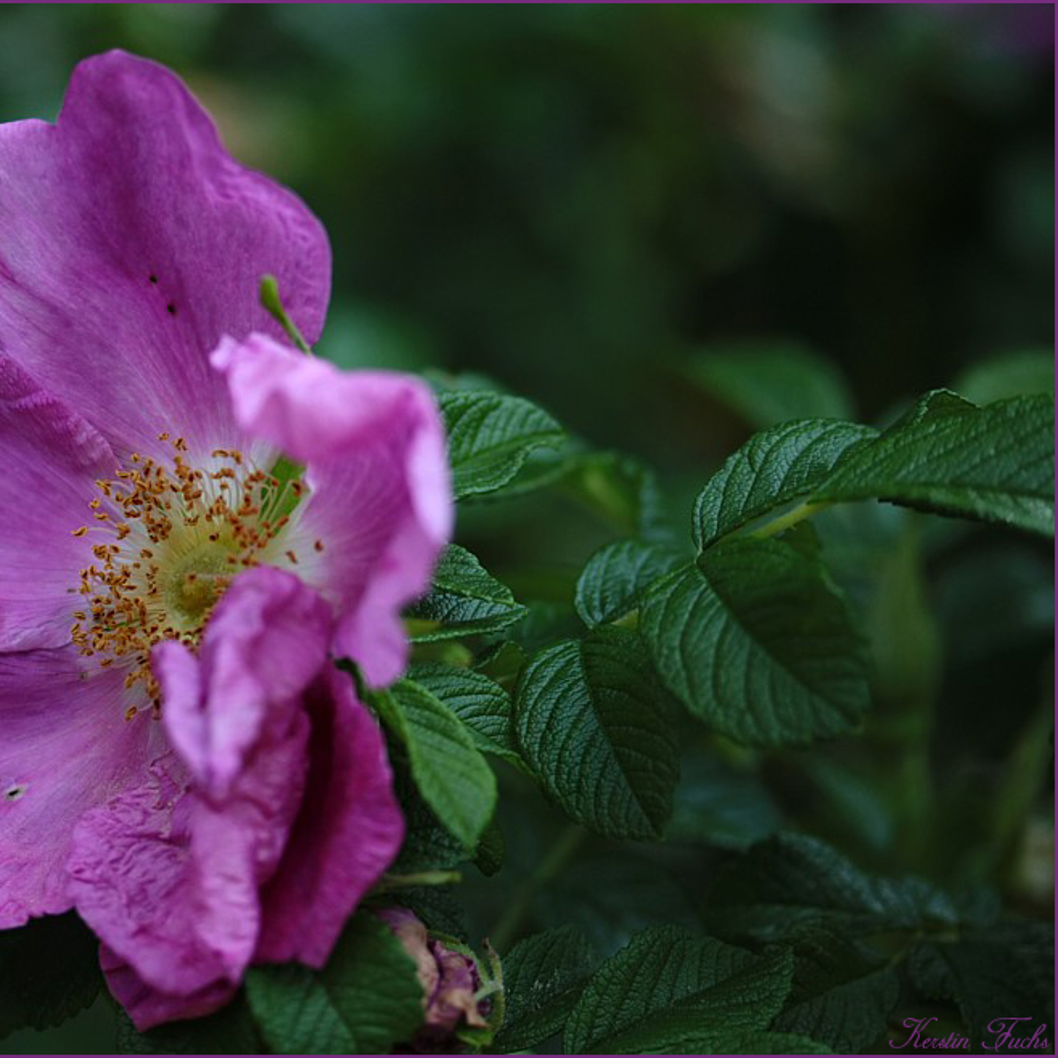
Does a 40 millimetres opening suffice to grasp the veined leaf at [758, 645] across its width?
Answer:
Yes
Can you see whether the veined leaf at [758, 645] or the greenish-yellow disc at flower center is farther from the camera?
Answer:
The greenish-yellow disc at flower center
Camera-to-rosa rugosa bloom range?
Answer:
About 210 millimetres
